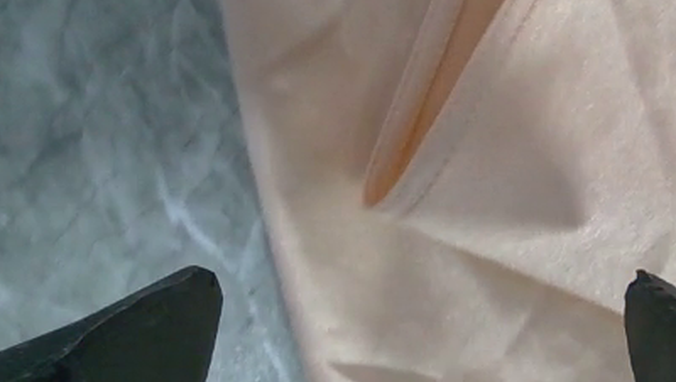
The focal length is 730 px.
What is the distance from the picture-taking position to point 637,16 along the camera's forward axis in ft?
0.551

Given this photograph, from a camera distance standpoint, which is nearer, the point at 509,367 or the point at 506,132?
the point at 506,132

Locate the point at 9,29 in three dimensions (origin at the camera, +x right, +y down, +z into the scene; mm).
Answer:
(-68, -34, 164)

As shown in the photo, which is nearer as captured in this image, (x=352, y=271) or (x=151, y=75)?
(x=151, y=75)

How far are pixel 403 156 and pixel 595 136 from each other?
0.048 m

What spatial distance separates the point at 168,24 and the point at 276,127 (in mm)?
33

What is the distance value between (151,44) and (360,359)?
0.326 ft

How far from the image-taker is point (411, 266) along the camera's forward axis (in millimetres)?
201

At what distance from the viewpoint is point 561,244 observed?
0.181 metres

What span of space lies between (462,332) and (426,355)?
0.012 metres

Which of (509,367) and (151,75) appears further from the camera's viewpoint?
(509,367)

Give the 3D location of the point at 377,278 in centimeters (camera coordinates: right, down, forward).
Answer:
(1.1, 2.4, 20.0)

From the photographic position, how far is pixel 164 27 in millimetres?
169

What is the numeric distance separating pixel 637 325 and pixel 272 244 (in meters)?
0.095

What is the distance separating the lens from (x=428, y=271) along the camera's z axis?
0.661 feet

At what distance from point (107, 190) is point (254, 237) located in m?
0.036

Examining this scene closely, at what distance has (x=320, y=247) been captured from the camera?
0.194 metres

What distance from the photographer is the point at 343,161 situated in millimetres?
187

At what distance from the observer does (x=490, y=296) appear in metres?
0.202

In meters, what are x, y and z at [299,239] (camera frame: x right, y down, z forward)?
(-0.009, 0.012, 0.192)

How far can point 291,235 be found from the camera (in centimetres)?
19.1
